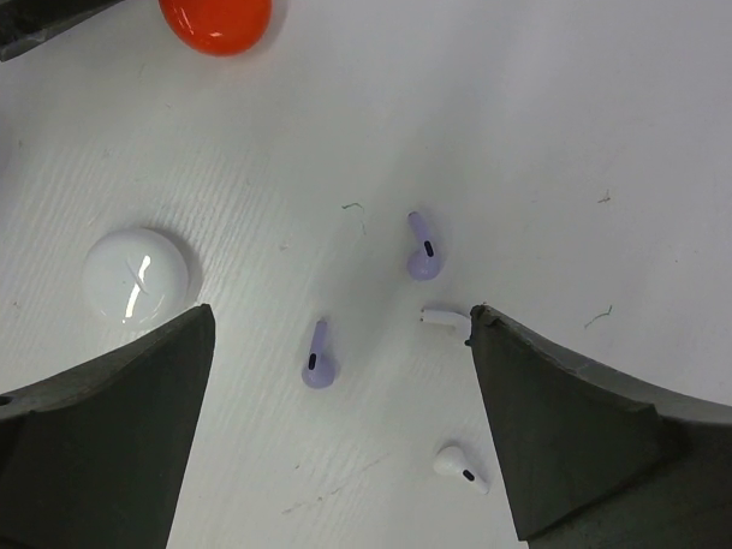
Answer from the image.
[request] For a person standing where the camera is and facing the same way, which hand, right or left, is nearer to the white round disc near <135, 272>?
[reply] left
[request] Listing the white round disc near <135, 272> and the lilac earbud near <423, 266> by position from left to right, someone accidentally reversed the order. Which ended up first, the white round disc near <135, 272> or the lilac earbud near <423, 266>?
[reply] the lilac earbud
